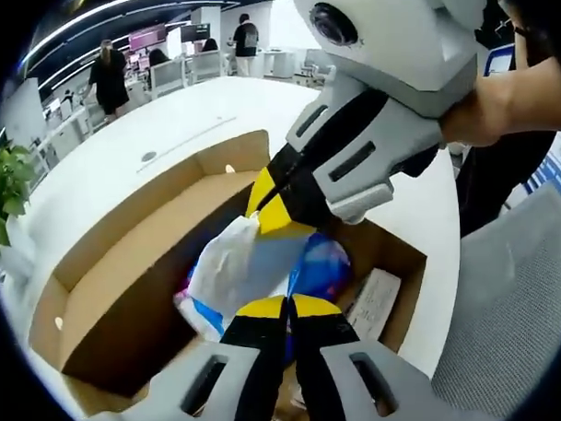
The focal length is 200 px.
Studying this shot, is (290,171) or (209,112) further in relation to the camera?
(209,112)

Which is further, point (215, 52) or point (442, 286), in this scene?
point (215, 52)

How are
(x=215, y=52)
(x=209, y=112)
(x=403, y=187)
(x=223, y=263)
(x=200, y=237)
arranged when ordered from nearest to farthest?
(x=223, y=263)
(x=200, y=237)
(x=403, y=187)
(x=209, y=112)
(x=215, y=52)

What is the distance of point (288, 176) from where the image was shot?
114mm

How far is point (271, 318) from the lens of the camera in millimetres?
81

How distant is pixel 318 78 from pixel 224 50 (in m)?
1.849

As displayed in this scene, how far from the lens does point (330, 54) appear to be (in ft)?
0.219

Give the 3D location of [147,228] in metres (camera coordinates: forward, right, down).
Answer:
(0.174, -0.143, 0.020)

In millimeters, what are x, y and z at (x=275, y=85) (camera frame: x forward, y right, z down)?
(726, -26, -546)

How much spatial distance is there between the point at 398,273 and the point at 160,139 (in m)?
0.525

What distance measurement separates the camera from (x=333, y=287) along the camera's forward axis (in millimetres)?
144

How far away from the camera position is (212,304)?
10.5 centimetres

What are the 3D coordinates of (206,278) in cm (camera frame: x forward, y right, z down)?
(10.5, -4.4, 4.0)

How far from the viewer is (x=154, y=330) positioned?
0.116m

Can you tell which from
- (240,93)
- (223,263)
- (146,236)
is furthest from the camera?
(240,93)

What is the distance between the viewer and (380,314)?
0.364 ft

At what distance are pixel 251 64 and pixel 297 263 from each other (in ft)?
13.030

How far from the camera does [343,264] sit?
0.502 ft

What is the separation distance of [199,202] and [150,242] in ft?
0.196

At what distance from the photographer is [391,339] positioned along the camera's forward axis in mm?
92

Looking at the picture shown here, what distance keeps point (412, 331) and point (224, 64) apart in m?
3.551

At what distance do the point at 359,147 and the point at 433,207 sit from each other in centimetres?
30.8

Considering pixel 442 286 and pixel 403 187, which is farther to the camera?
pixel 403 187
